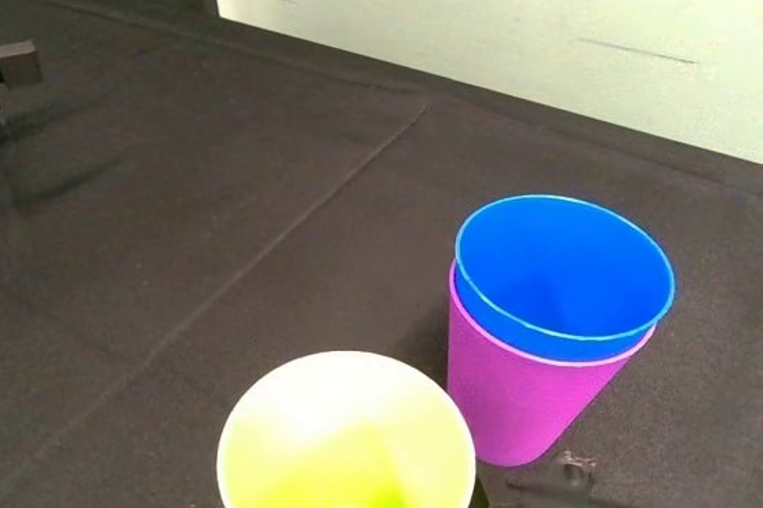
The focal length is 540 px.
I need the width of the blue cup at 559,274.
about 2.4 inches
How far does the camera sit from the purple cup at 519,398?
about 6.8 inches
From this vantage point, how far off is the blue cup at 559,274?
about 7.9 inches
